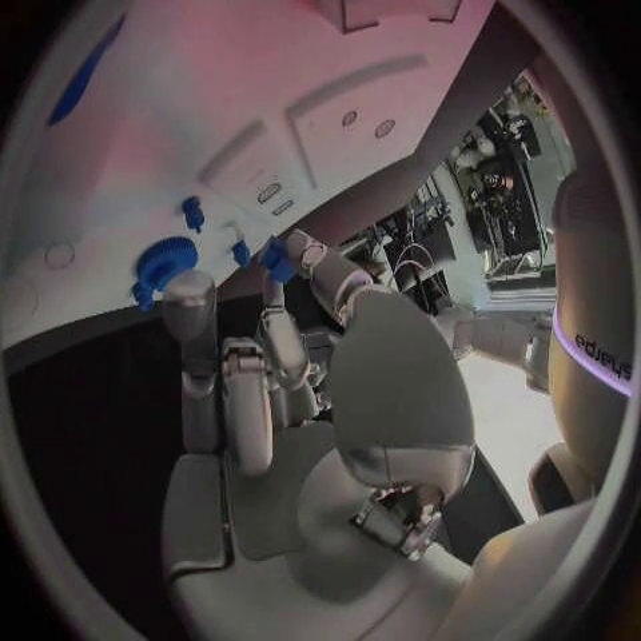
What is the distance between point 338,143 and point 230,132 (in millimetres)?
94

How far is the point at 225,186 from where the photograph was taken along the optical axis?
0.108m

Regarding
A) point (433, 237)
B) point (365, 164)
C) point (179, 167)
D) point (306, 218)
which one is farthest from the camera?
point (433, 237)

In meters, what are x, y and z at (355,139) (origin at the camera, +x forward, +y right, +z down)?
(0.132, 0.037, -0.133)

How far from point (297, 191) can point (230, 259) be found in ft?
0.416

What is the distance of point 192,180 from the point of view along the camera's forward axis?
0.091 metres

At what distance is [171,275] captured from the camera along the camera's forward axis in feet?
0.426

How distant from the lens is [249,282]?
1.327 ft

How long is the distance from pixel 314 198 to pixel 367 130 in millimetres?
102

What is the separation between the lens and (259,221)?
19.4cm

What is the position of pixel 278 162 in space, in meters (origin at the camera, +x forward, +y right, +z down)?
(0.121, -0.030, -0.100)

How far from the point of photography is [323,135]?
0.112 metres

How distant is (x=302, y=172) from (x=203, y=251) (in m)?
0.127

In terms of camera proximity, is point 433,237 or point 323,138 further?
point 433,237

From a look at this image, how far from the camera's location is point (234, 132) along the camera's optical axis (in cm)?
8.0

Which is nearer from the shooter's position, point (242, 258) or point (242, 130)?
point (242, 130)

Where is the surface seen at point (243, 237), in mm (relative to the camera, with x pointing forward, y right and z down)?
(205, -91, -82)

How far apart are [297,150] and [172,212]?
10.5 cm

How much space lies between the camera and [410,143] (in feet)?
0.578

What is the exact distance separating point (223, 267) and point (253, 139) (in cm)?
18.6

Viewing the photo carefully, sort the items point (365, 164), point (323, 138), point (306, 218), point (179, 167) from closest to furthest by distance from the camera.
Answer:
point (179, 167)
point (323, 138)
point (365, 164)
point (306, 218)

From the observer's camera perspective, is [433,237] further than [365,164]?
Yes

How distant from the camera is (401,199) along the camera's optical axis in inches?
17.76
